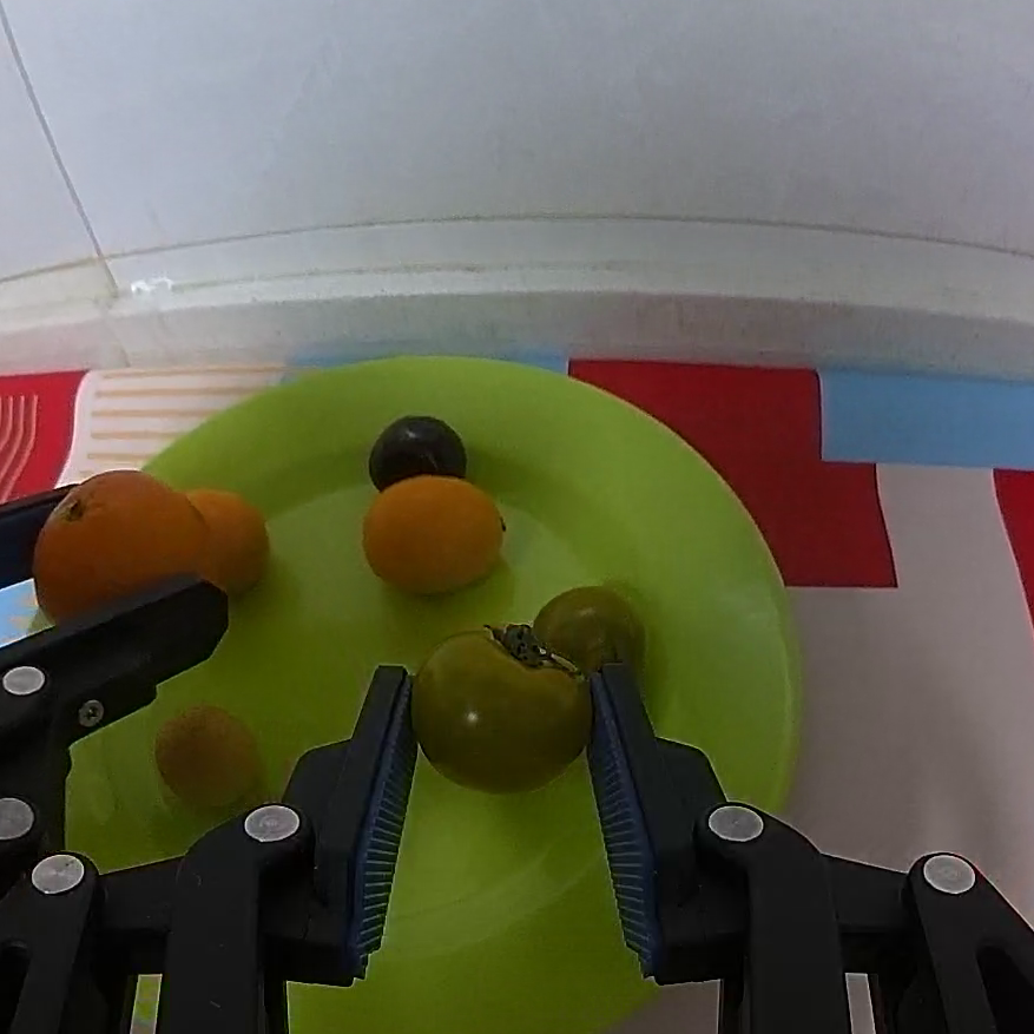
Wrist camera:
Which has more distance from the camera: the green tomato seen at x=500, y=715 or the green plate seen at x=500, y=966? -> the green plate
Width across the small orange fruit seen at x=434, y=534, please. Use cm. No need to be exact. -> ~4 centimeters
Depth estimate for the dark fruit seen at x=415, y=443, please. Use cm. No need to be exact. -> ~21 centimeters
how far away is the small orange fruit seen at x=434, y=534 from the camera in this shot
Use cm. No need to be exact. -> ~19 centimeters
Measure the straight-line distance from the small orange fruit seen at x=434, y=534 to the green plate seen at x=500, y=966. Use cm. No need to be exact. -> ~11 centimeters
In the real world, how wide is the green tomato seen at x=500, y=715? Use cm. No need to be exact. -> ~3 centimeters
